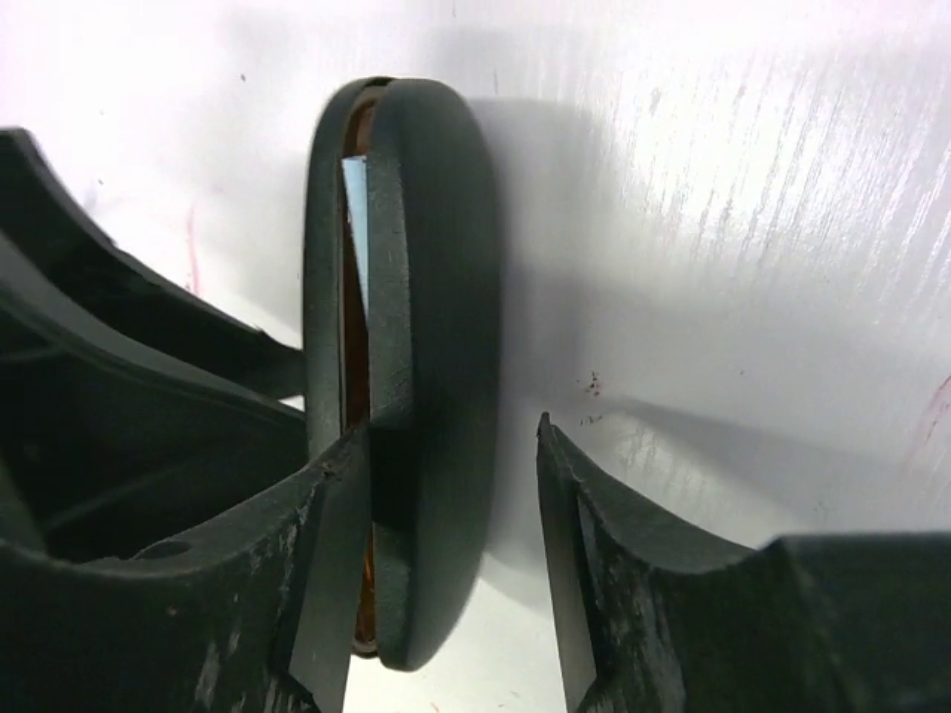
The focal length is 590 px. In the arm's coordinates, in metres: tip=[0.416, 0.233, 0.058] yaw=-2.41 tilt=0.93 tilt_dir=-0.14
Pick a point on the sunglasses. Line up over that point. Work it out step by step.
Sunglasses: at (358, 357)
Where the gripper would land: (455, 436)
Offset right in the picture ≈ -0.017 m
Offset up in the picture ≈ 0.021 m
Picture right, in the arm's axes = (cos(yaw), sin(yaw)) = (cos(-2.41), sin(-2.41)) = (-0.744, -0.668)
Picture up, in the arm's axes = (-sin(yaw), cos(yaw)) = (0.668, -0.744)
Move = offset right × picture right + offset up × picture up = -0.017 × (-0.744, -0.668) + 0.021 × (0.668, -0.744) = (0.027, -0.004) m
Goal = tip + move = (0.416, 0.233) + (0.027, -0.004) = (0.443, 0.229) m
Length of the move = √(0.027² + (-0.004)²) = 0.027 m
Lined up to begin with (within 0.02 m)? 0.027 ≥ 0.02, so no
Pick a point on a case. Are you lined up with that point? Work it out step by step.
Case: at (431, 297)
Where the gripper would land: (455, 436)
Offset right in the picture ≈ 0.000 m
Offset up in the picture ≈ 0.035 m
Picture right, in the arm's axes = (cos(yaw), sin(yaw)) = (cos(-2.41), sin(-2.41)) = (-0.744, -0.668)
Picture up, in the arm's axes = (-sin(yaw), cos(yaw)) = (0.668, -0.744)
Move = offset right × picture right + offset up × picture up = 0.000 × (-0.744, -0.668) + 0.035 × (0.668, -0.744) = (0.023, -0.026) m
Goal = tip + move = (0.416, 0.233) + (0.023, -0.026) = (0.439, 0.207) m
Length of the move = √(0.023² + (-0.026)²) = 0.035 m
Lined up (within 0.02 m)? 0.035 ≥ 0.02, so no
